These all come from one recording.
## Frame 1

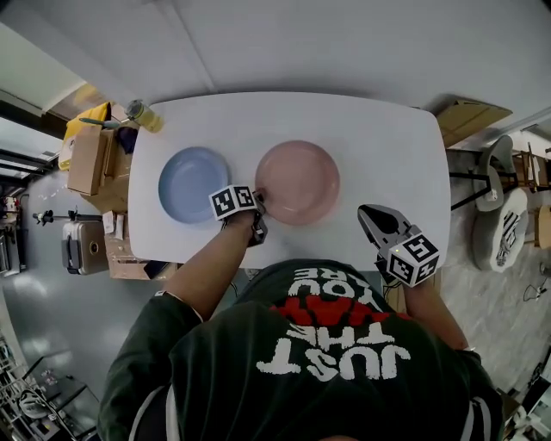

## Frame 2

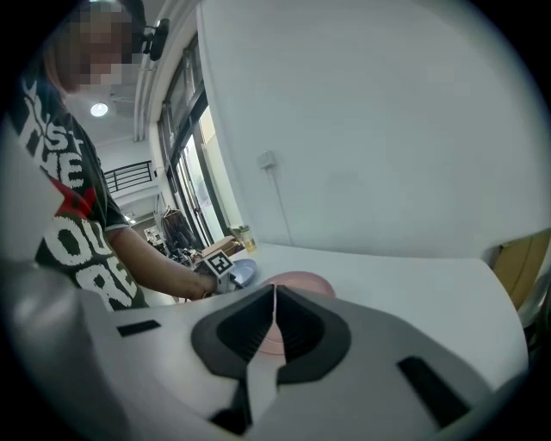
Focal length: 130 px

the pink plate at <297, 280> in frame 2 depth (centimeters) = 38.2
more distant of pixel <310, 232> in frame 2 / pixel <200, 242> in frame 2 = pixel <200, 242> in frame 2
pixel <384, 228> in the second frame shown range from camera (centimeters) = 44.4
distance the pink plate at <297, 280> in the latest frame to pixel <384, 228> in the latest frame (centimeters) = 41.0
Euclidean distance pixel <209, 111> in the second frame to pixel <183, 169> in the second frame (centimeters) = 127.3
